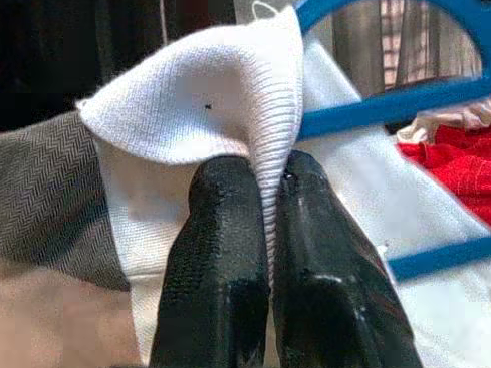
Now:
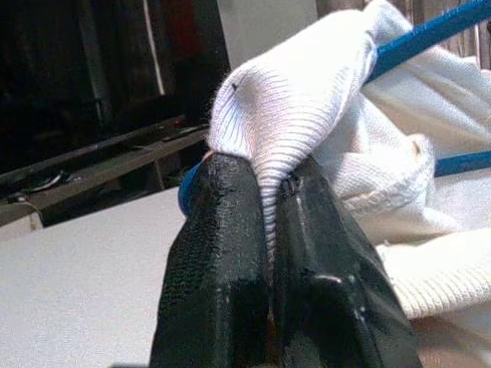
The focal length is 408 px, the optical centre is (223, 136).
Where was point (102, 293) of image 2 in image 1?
hidden
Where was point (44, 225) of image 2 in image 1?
hidden
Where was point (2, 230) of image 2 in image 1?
hidden
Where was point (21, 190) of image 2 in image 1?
hidden
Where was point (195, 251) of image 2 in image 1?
on the gripper
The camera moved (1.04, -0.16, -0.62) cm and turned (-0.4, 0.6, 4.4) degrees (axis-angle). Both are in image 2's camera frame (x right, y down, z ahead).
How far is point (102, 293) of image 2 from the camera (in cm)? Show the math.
In image 1: hidden, so can't triangulate
Depth by eye ≈ 39.4 cm
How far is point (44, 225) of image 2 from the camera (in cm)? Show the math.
In image 1: hidden, so can't triangulate
Depth by eye ≈ 131.5 cm
